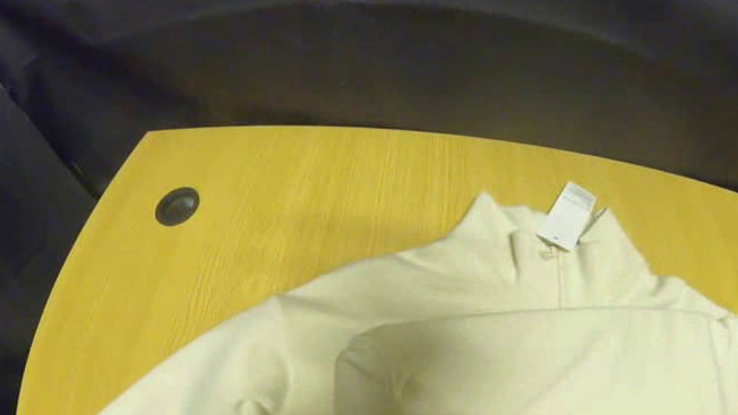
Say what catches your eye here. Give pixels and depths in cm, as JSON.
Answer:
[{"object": "white tag", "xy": [567, 215], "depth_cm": 34.1}, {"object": "wooden counter", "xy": [267, 181], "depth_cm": 40.4}, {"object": "cream long-sleeved garment", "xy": [607, 407], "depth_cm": 20.4}]

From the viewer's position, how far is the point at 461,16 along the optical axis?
29.9 cm

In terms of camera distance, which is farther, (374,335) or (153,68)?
(153,68)

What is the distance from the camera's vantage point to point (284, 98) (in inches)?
16.63

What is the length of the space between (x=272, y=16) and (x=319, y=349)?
362 millimetres

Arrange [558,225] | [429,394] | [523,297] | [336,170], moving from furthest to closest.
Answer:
1. [336,170]
2. [558,225]
3. [523,297]
4. [429,394]

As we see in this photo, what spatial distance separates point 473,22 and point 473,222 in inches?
8.87

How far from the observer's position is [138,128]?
1.551 feet

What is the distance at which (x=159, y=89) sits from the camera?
41.0 cm

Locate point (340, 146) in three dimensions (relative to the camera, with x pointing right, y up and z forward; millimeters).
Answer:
(-34, 85, 435)

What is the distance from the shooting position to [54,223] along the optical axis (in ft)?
1.526

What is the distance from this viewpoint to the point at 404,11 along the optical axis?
30.4cm

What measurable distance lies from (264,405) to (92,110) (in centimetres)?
54.1

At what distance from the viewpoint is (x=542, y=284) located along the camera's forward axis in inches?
11.42

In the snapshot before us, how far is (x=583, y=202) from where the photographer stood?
354 mm

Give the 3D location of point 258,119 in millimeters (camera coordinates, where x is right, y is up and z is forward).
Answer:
(-145, 137, 458)

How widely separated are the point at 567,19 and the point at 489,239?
0.265 meters

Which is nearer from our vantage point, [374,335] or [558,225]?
[374,335]
